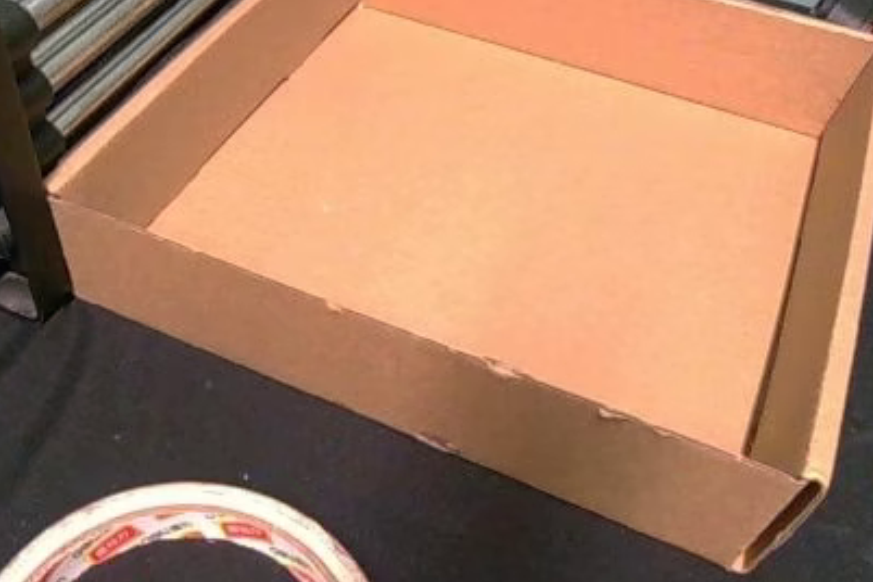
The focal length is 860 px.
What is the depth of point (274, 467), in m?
0.219
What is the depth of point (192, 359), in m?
0.240
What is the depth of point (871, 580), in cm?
20.4
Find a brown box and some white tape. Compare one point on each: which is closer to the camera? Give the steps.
Brown box: at (533, 203), depth ≈ 28.3 cm
White tape: at (137, 517), depth ≈ 20.4 cm
Depths: 20.4 < 28.3
Closer: white tape
